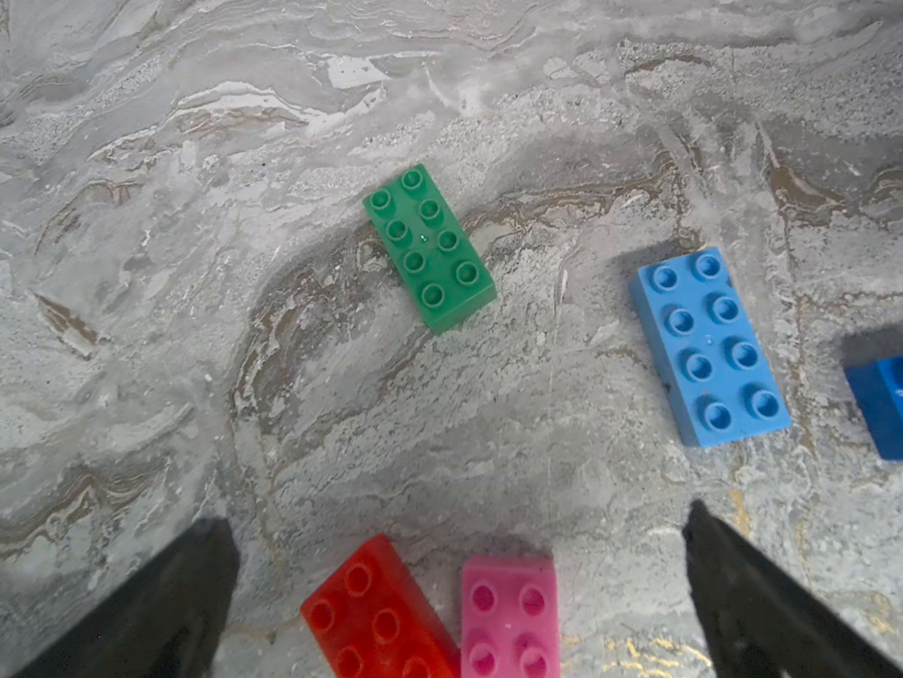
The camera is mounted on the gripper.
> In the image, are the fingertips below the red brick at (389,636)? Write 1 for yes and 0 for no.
0
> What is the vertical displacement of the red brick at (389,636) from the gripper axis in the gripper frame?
Down 3.3 inches
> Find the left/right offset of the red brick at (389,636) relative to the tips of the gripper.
Left 0.9 inches
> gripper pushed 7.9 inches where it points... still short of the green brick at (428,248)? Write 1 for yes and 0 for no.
0
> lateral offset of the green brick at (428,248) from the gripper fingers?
Left 0.5 inches
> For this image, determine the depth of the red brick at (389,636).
6.3 inches
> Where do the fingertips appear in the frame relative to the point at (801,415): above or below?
Below
